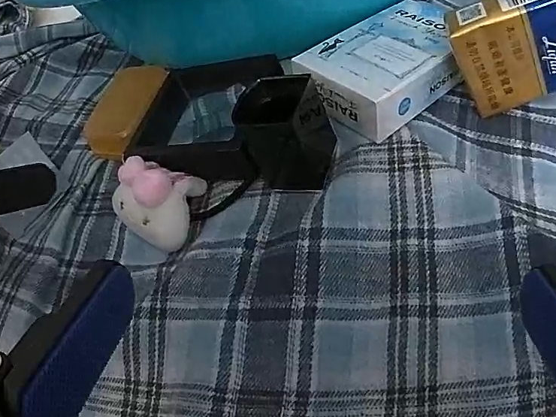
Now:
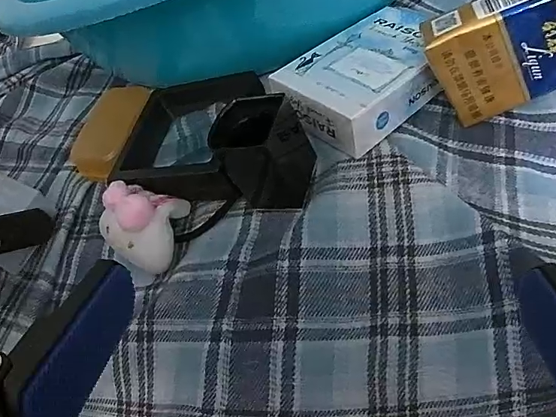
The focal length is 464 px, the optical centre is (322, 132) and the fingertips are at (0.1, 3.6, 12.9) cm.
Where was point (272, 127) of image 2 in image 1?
[297, 106]
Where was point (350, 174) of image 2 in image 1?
[371, 158]
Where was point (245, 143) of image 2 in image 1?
[269, 121]
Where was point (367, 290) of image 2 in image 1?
[387, 271]
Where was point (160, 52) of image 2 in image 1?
[179, 32]
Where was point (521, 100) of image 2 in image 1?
[538, 94]
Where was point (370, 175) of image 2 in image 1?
[391, 159]
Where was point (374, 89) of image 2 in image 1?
[397, 75]
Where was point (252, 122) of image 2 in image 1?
[276, 102]
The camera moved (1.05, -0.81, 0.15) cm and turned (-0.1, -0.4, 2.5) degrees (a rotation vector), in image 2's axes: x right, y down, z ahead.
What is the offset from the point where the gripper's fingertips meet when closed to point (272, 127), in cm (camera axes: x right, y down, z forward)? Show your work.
In image 1: (297, 106)
Lens distortion: small
Corrected for the turn = (297, 106) rotated by (0.1, 0.4, -2.5) degrees = (299, 106)
Parallax in x = 299 - 272 = 27 px
Pixels from centre = 299 - 322 = -23 px
Depth = (focal length * move right - pixels from centre * move ahead) / parallax = (464 * 1.05 - (-23) * 0.15) / 27 = (487.2 - (-3.45)) / 27 = 490.65 / 27 = 18.2 cm
Right of the camera = (x - centre x) * depth / focal length = (272 - 322) * 18.2 / 464 = -2.0 cm
Down from the camera = (y - centre y) * depth / focal length = (127 - 132) * 18.2 / 464 = -0.2 cm
From the fingertips = (right, down, depth) - fingertips = (-2.0, -0.2, 18.2) - (0.1, 3.6, 12.9) = (-2.1, -3.8, 5.3) cm
If I closed now, would that point be between the fingertips? no
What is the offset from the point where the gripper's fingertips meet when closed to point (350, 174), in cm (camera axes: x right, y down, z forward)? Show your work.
In image 1: (371, 158)
Lens distortion: small
Corrected for the turn = (371, 158) rotated by (0.1, 0.4, -2.5) degrees = (375, 155)
Parallax in x = 375 - 350 = 25 px
Pixels from centre = 375 - 322 = 53 px
Depth = (focal length * move right - pixels from centre * move ahead) / parallax = (464 * 1.05 - 53 * 0.15) / 25 = (487.2 - 7.95) / 25 = 479.25 / 25 = 19.2 cm
Right of the camera = (x - centre x) * depth / focal length = (350 - 322) * 19.2 / 464 = 1.2 cm
Down from the camera = (y - centre y) * depth / focal length = (174 - 132) * 19.2 / 464 = 1.7 cm
From the fingertips = (right, down, depth) - fingertips = (1.2, 1.7, 19.2) - (0.1, 3.6, 12.9) = (1.1, -1.9, 6.3) cm
If I closed now, would that point be between the fingertips? no
